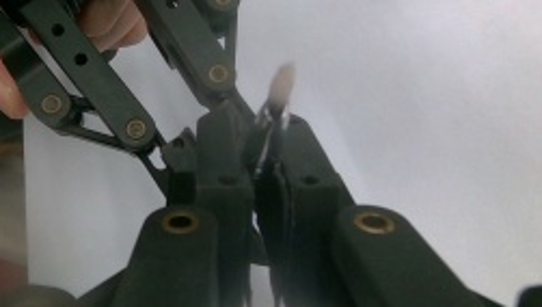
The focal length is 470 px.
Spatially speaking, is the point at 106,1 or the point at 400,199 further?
the point at 400,199

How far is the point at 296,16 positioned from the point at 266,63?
0.033 m

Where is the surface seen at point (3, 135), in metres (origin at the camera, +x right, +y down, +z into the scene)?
(-0.283, -0.018, 0.464)

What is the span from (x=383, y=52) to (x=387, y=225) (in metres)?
0.184

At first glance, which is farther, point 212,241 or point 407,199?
point 407,199

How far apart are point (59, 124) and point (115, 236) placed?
0.417ft

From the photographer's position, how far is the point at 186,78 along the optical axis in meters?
0.135

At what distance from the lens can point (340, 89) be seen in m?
0.239

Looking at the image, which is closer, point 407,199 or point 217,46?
point 217,46

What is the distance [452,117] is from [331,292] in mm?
168

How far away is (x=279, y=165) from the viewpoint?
0.283ft

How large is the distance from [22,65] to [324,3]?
18.4 centimetres

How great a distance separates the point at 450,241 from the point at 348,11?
0.125 meters

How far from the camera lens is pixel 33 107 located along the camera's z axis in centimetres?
11.3

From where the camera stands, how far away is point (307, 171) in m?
0.082

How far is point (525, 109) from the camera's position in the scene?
22.2 centimetres

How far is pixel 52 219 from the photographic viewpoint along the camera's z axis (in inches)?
9.44

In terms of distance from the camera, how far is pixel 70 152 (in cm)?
25.2

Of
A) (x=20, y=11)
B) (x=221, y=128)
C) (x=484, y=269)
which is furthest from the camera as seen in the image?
(x=484, y=269)

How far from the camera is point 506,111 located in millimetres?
223

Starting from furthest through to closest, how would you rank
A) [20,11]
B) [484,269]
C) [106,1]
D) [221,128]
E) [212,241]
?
[484,269] > [106,1] > [20,11] > [221,128] > [212,241]

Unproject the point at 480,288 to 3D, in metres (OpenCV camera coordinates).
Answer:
(0.080, 0.052, 0.200)

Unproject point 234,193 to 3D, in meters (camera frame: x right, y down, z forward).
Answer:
(-0.006, 0.006, 0.077)
